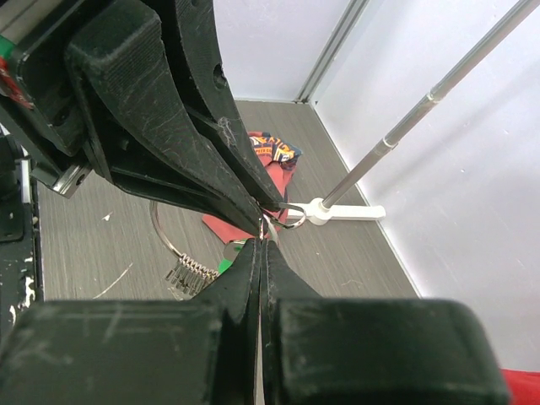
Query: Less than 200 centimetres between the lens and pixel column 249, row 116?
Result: Yes
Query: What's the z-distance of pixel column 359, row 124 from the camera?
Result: ~88 centimetres
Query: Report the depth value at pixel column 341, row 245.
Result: ~74 centimetres
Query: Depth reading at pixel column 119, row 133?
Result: ~12 centimetres
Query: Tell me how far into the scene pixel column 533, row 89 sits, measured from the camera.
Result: ~55 centimetres
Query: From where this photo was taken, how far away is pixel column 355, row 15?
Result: ~83 centimetres
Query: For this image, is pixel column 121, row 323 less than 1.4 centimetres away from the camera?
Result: No
